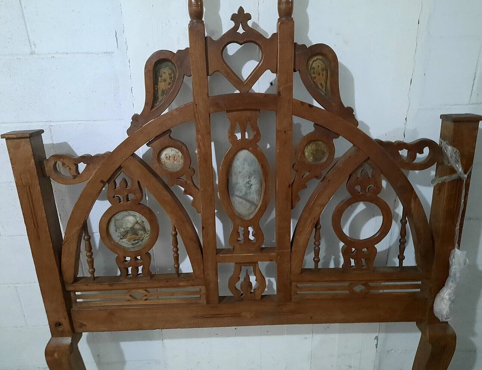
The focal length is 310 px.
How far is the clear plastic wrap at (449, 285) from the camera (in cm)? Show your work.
Endpoints: (462, 250), (439, 320)
True span ~ 19.0 cm
Span in the image = sqrt((462 - 439)**2 + (320 - 250)**2) = 74 px
Depth = focal length * true span / span in the image = 310 * 19.0 / 74 = 79.6 cm
